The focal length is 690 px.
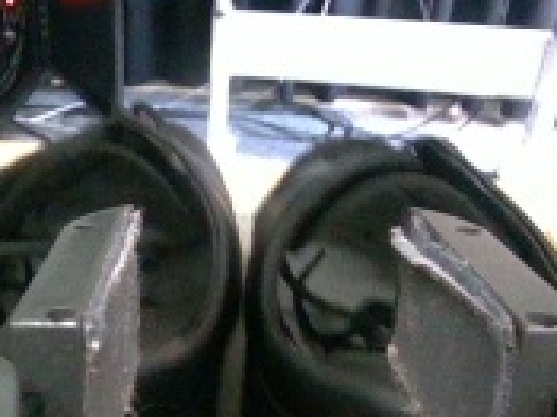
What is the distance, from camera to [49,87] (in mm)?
2084

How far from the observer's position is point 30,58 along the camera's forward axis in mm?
1977

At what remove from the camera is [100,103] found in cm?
177.7

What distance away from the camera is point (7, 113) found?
182.7 centimetres
